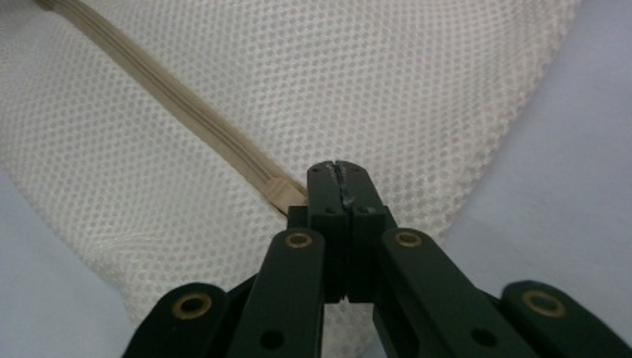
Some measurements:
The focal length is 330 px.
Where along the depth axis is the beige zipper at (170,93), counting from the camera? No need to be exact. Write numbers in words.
Fifteen centimetres.
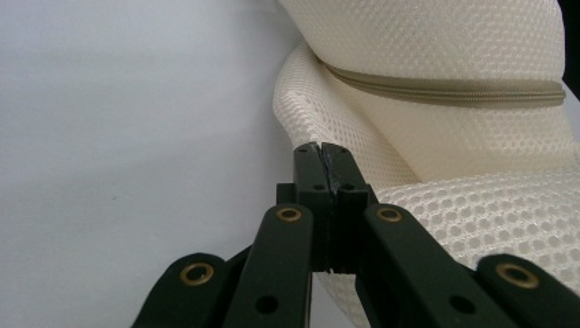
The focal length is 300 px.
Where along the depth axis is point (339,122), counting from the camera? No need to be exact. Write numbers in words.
Eighteen centimetres.
